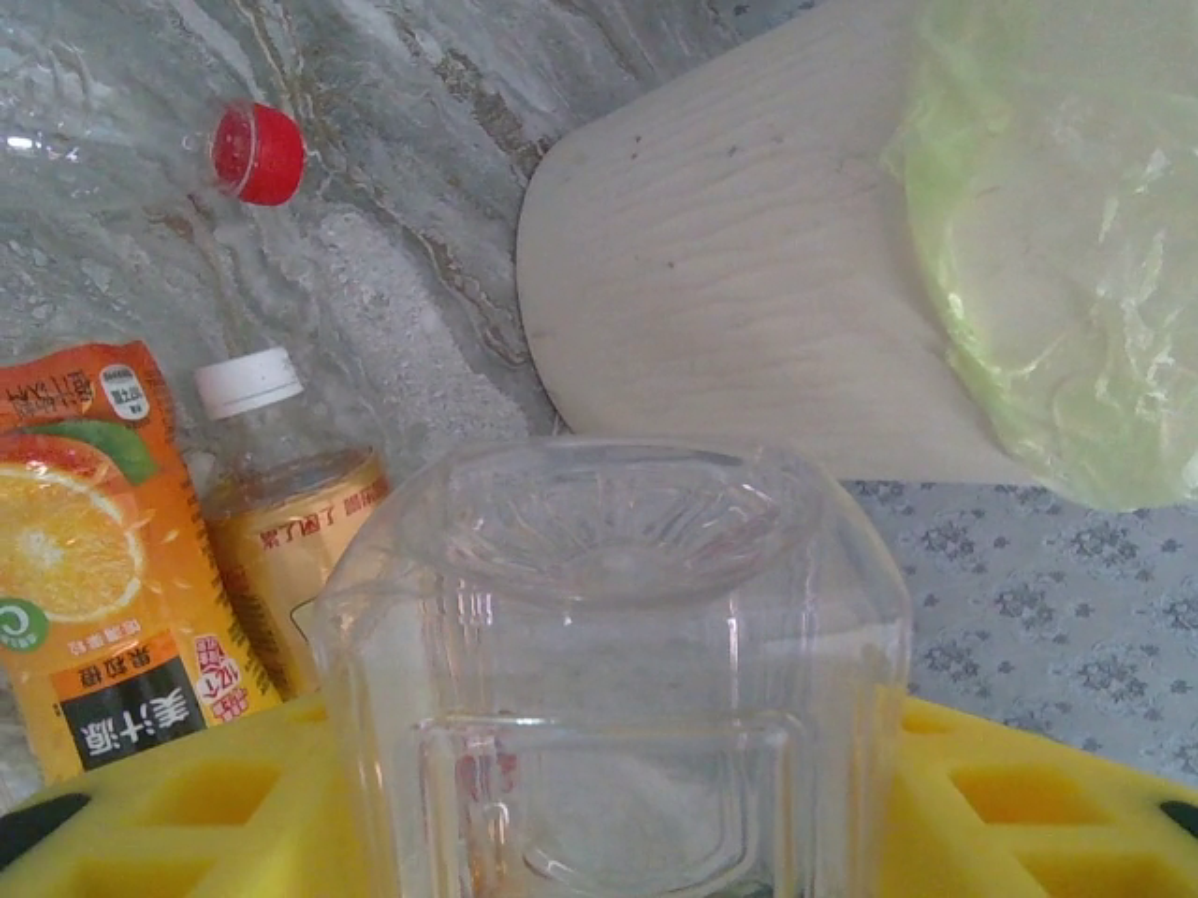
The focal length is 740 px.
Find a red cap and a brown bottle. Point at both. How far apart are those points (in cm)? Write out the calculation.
Red cap: pixel (257, 154), depth ≈ 23.7 cm
Brown bottle: pixel (291, 534), depth ≈ 22.6 cm
Gap across the image ≈ 12.4 cm
Depth gap = 23.7 - 22.6 = 1.1 cm
Total distance = √(gap across the image² + depth gap²) = √(12.4² + 1.1²) = 12.4 cm
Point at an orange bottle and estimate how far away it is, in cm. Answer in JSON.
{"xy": [94, 582], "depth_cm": 18.5}
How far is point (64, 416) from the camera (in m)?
0.179
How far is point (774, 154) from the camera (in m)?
0.290
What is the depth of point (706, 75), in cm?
34.1
